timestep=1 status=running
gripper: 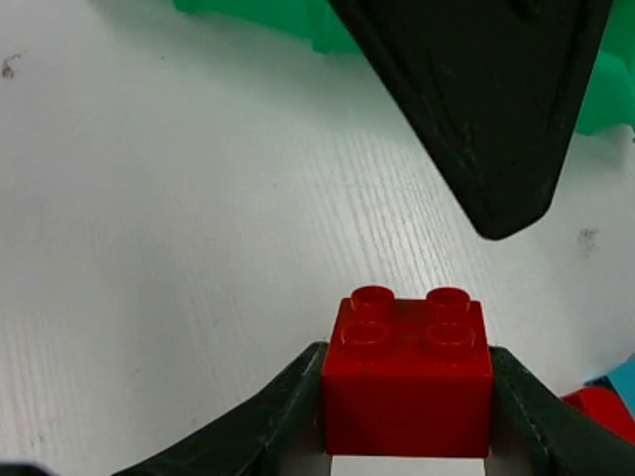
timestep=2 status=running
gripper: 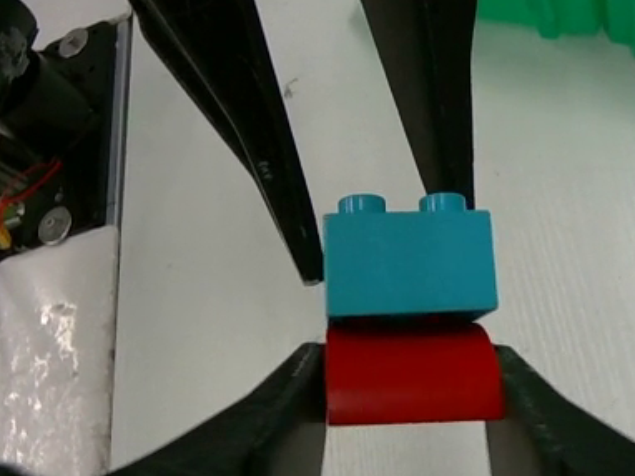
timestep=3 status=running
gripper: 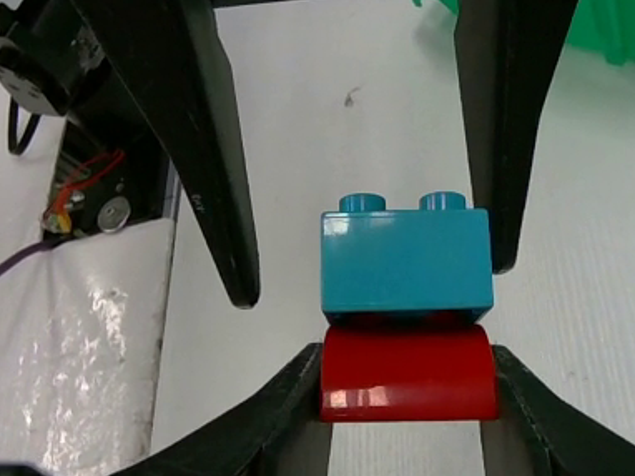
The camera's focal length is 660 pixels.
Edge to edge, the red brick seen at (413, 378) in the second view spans 0.018 m.
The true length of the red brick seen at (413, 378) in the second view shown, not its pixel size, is 0.032 m.
